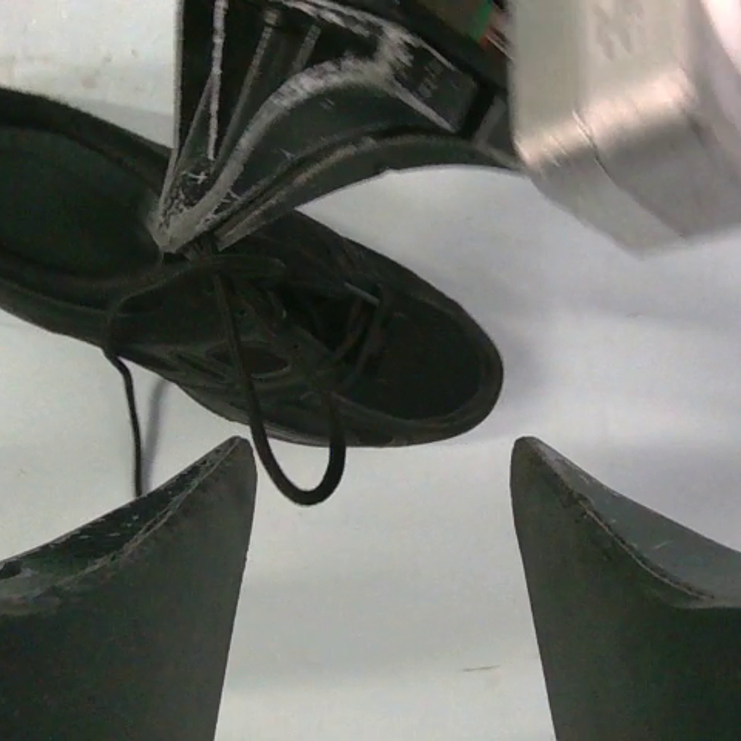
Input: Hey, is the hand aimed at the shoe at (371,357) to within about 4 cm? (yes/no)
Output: no
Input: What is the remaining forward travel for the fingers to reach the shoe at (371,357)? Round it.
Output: 11 cm
